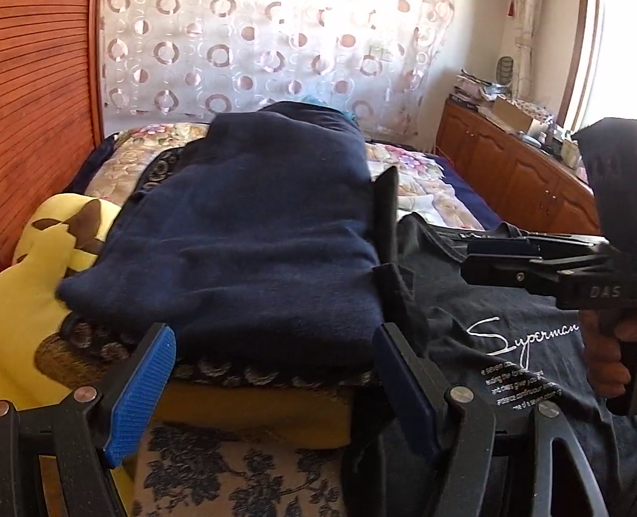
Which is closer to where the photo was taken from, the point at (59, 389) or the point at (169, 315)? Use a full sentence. In the depth comparison of the point at (59, 389) and the point at (169, 315), the closer one is the point at (169, 315).
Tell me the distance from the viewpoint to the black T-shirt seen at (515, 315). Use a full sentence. The scene depth at the black T-shirt seen at (515, 315) is 301 mm.
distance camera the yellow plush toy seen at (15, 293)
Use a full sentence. The distance from the camera to the yellow plush toy seen at (15, 293) comes out to 225 mm.
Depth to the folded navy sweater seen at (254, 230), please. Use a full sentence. Seen from the camera, the folded navy sweater seen at (254, 230) lies at a depth of 188 mm.
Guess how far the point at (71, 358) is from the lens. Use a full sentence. The estimated depth of the point at (71, 358) from the camera is 130 mm.
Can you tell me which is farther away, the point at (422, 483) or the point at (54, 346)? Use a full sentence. As for the point at (422, 483) and the point at (54, 346), the farther away is the point at (422, 483).
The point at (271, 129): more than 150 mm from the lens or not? Yes
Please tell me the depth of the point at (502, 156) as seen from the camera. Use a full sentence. The z-distance from the camera to the point at (502, 156) is 1589 mm.
